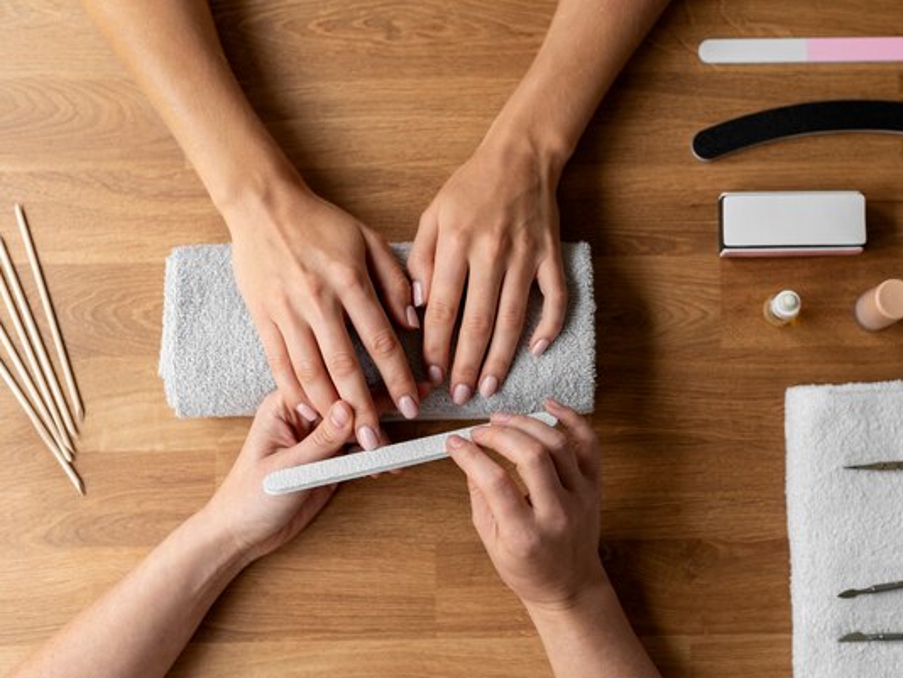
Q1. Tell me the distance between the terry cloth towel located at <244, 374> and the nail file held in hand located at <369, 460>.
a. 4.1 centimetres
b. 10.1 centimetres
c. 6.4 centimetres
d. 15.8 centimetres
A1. b. 10.1 centimetres

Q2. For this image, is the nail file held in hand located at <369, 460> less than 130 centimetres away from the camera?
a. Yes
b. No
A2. a. Yes

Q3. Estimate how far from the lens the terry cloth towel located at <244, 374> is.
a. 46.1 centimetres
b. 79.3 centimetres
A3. b. 79.3 centimetres

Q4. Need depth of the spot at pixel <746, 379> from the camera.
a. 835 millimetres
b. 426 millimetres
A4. a. 835 millimetres

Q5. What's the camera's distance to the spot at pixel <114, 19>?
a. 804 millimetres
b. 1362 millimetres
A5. a. 804 millimetres

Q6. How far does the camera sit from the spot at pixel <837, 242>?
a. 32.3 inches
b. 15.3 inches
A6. a. 32.3 inches

